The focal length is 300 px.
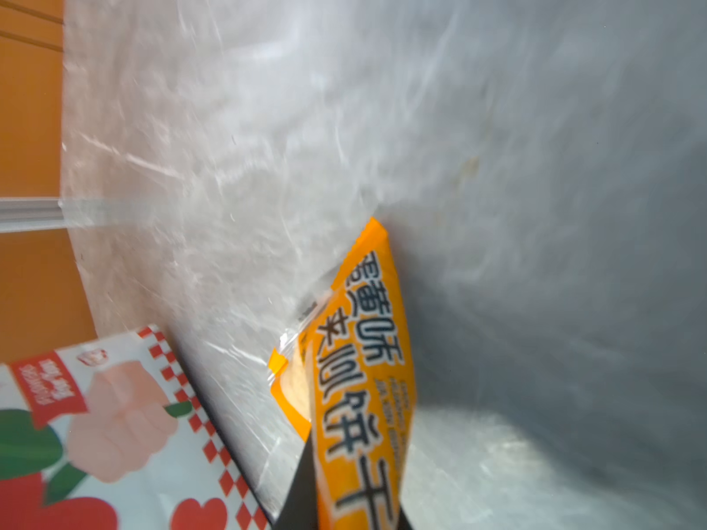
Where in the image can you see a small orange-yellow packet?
(364,367)

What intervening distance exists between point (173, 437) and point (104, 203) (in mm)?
306

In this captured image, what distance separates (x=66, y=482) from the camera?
14.6cm

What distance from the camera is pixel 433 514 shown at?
117 mm

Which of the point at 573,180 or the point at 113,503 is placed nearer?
the point at 573,180

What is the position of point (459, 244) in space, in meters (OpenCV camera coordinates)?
(0.032, -0.006, 0.093)

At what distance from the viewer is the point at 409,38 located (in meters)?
0.09

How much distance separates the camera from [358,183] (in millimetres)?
112

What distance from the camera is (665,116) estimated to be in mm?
62

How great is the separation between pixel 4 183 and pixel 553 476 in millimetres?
812

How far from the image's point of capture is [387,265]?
0.320 ft

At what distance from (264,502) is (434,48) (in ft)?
0.83

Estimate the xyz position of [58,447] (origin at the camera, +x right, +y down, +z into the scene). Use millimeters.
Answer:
(-154, 89, 151)

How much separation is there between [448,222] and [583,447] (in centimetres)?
6.6

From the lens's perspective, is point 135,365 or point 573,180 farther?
point 135,365

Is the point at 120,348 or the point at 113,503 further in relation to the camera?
the point at 120,348

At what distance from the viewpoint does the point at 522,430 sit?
3.59 inches

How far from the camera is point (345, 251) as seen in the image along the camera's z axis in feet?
0.40
